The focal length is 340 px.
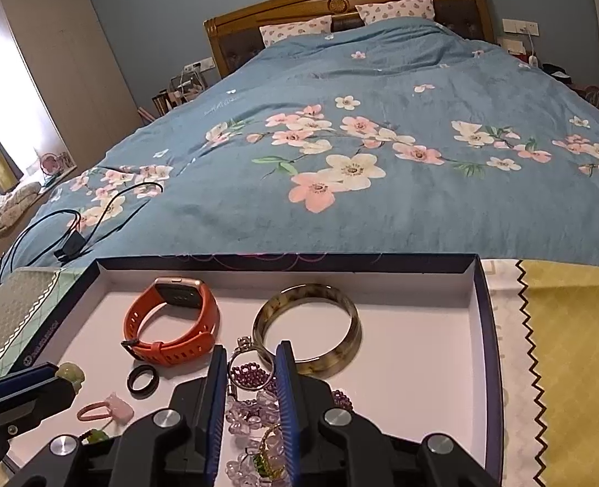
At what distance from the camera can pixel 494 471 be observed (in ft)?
0.291

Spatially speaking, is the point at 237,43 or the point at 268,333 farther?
the point at 237,43

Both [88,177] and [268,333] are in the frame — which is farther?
[88,177]

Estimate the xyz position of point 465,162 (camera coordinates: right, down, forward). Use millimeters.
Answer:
(266, -131, 483)

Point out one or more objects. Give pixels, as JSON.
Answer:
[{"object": "small ring", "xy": [243, 343]}]

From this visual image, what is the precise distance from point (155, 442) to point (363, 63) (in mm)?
1457

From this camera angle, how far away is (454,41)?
1304 millimetres

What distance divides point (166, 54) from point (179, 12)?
373mm

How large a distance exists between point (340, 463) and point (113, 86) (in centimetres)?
300.3

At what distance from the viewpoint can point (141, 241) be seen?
0.454 metres

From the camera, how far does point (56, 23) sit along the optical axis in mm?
1646

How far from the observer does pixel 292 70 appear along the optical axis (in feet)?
4.155

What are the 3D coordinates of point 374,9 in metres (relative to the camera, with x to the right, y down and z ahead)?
(0.464, -1.295, 1.520)

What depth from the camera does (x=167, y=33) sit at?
2.057m

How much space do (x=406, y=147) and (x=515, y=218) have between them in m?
0.244

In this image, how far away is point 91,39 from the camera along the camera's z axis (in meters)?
1.978

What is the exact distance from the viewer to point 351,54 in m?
1.408

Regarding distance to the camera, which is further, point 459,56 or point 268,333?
point 459,56
